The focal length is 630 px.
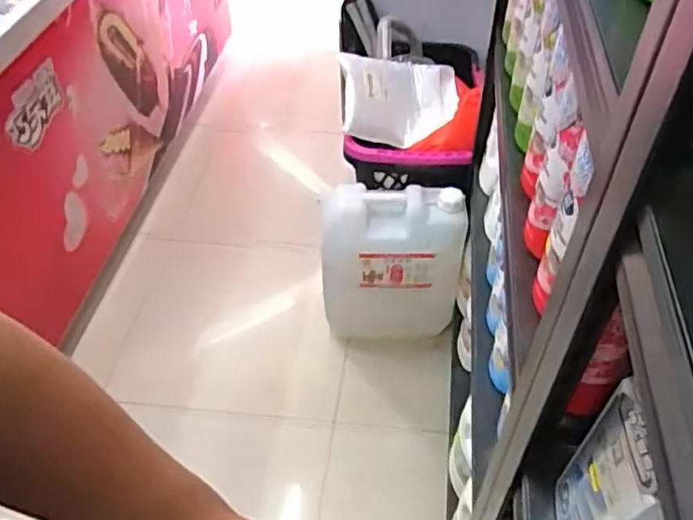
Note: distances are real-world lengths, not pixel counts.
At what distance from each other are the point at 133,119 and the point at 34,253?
1.896 ft

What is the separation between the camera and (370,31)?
1746mm

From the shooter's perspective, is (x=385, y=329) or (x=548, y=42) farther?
(x=385, y=329)

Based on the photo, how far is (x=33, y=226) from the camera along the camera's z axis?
66.19 inches

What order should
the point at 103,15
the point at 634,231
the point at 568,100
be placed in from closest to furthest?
the point at 634,231 < the point at 568,100 < the point at 103,15

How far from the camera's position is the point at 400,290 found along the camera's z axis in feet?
5.28

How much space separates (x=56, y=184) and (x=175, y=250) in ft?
1.52

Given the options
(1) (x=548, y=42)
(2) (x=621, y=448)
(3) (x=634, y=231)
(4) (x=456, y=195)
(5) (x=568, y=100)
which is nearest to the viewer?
(3) (x=634, y=231)

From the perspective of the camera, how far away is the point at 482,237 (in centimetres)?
134.6

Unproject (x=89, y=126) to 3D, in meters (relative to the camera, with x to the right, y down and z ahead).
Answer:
(-0.718, -0.373, 1.812)

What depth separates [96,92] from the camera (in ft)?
6.05

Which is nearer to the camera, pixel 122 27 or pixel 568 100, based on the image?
pixel 568 100

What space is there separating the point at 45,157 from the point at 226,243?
62.5 centimetres

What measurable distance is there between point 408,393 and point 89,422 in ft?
4.28

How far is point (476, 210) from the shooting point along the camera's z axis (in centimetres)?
144.7

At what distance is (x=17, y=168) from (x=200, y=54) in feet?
4.32

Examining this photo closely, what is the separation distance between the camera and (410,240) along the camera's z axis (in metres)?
1.50

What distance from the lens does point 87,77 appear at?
5.853 ft

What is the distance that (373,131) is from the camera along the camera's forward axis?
1.58 metres

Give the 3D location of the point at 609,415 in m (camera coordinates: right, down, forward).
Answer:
(0.199, 0.117, 0.460)

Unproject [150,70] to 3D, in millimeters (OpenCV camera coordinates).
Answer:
(-643, -625, 2115)

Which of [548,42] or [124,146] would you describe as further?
[124,146]

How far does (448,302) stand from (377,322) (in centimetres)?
20.3
